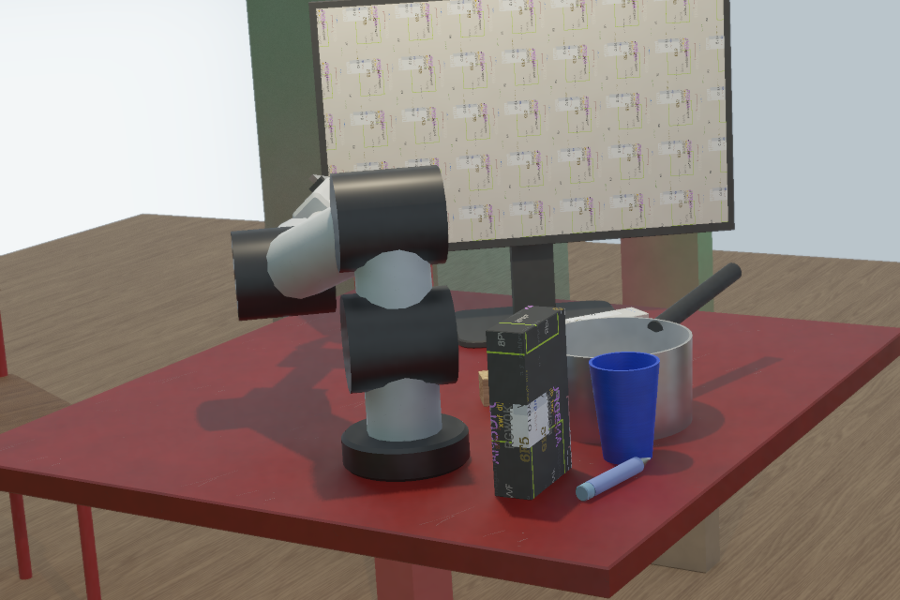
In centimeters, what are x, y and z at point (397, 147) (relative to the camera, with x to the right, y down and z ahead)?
(-6.7, -19.6, 231.5)

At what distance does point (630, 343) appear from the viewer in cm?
204.2

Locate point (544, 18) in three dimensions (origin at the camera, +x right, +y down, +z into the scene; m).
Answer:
(0.120, -0.358, 2.292)

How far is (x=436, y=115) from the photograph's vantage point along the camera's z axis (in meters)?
2.310

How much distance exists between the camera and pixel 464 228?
2.347m

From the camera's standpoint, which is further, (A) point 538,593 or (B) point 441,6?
(A) point 538,593

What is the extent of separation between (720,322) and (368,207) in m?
0.722

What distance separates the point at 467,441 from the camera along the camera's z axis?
6.123ft

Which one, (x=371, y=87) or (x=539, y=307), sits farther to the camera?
(x=371, y=87)

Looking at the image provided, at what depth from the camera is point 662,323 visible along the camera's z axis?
201.5cm

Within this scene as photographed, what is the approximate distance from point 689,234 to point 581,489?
74.76 inches

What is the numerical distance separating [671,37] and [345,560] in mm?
1927

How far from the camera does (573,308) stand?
2.434m

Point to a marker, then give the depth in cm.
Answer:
[610, 478], 176.4 cm

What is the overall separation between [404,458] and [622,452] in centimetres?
22.1

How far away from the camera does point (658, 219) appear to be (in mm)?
2366

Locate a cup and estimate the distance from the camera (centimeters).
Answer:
(625, 403), 181.4 centimeters

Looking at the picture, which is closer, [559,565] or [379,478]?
[559,565]

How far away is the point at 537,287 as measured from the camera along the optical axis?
2.384 metres
